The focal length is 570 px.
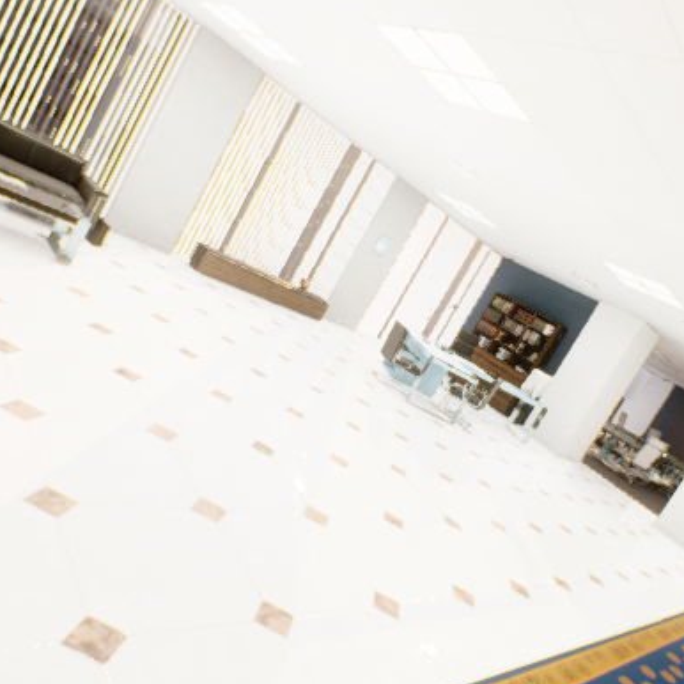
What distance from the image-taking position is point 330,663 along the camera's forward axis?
7.89ft

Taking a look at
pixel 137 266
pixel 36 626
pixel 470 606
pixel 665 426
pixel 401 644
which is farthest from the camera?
pixel 665 426

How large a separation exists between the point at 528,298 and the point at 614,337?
95.4 inches

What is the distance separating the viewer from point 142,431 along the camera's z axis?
11.5 ft

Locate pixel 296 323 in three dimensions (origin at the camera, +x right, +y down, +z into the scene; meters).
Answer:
(-0.64, -0.28, 9.14)

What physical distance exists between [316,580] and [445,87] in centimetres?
376

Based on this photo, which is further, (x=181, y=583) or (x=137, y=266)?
(x=137, y=266)

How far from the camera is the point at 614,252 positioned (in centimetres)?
633

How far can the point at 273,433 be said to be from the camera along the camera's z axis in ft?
14.6

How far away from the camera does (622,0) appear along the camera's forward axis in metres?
2.24

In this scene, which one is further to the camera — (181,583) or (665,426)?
(665,426)

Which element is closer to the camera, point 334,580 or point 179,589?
point 179,589

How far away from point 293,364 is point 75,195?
303cm

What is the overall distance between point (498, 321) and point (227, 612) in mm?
10644

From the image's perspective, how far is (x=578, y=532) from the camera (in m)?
6.15

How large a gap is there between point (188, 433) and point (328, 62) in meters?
4.13

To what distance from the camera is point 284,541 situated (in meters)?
3.12

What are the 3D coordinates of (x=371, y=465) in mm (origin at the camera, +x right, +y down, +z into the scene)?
(283, 1062, 4864)

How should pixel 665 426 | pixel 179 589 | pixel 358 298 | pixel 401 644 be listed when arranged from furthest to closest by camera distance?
pixel 665 426
pixel 358 298
pixel 401 644
pixel 179 589

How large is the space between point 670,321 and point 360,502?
683 centimetres

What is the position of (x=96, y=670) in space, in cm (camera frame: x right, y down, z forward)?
(-76, 105, 191)

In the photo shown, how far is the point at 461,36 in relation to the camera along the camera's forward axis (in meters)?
3.48

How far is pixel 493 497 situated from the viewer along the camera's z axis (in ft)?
19.0
